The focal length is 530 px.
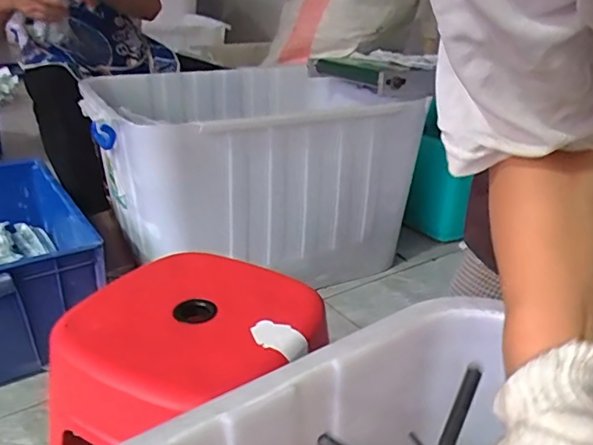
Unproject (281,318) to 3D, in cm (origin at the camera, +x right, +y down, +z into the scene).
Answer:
(-1.6, 10.4, 56.6)

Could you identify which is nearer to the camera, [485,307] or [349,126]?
[485,307]

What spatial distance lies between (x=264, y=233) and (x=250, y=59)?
1041mm

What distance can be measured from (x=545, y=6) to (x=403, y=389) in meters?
0.272

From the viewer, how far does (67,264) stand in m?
0.873

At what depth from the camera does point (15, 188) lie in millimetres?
1225

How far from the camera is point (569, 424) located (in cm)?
24.8

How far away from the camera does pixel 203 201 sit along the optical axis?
0.973m

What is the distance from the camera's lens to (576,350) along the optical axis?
27.7 centimetres

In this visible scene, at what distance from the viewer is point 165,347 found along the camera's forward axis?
52.4cm

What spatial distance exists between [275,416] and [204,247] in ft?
2.409

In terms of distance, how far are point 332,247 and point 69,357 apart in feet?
2.305

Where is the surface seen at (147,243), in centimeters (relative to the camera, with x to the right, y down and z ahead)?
(-29.6, 4.2, 104.1)

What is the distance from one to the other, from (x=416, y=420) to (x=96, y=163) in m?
1.107

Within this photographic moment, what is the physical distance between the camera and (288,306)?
0.586 metres

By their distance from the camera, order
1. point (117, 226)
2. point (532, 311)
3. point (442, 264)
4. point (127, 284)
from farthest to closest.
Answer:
1. point (442, 264)
2. point (117, 226)
3. point (127, 284)
4. point (532, 311)

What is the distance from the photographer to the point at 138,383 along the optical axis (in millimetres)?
477

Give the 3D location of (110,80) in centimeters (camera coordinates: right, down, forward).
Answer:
(-43.2, -33.0, 122.0)

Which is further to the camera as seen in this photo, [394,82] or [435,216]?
[435,216]

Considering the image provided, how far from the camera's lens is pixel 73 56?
49.82 inches

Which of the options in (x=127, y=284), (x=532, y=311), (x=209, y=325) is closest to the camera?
(x=532, y=311)

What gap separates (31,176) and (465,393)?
1.210 m
